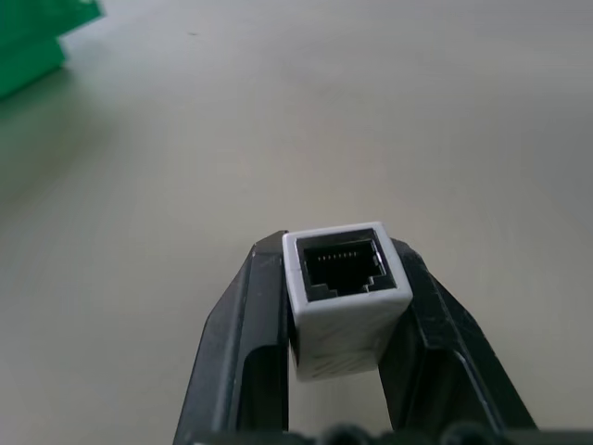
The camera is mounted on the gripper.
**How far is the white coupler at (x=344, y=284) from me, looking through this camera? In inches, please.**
Seen from the camera, the white coupler at (x=344, y=284) lies at a depth of 2.9in.

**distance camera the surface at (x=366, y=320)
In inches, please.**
The surface at (x=366, y=320) has a depth from the camera of 2.6in.

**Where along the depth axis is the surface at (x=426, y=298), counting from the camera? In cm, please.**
The camera sees the surface at (x=426, y=298) at a depth of 6.9cm.

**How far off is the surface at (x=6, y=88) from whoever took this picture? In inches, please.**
From where the picture was taken, the surface at (x=6, y=88) is about 6.4in away.

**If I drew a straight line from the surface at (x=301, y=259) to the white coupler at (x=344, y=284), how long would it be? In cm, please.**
The 3D distance between the surface at (x=301, y=259) and the white coupler at (x=344, y=284) comes to 1.2cm.

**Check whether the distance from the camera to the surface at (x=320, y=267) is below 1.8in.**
no

